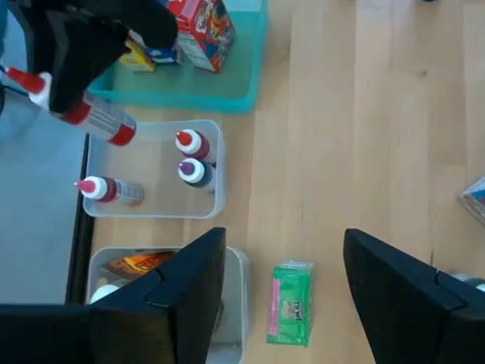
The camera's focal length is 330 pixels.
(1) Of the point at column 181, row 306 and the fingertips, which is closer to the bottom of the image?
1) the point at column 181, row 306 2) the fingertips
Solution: 1) the point at column 181, row 306
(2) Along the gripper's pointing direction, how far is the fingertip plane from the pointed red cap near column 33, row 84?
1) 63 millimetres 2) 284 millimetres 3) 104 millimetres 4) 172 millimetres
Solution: 4) 172 millimetres
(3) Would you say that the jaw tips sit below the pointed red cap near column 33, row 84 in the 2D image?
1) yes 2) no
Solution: 1) yes
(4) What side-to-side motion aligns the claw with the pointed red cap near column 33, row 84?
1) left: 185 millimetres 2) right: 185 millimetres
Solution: 1) left: 185 millimetres
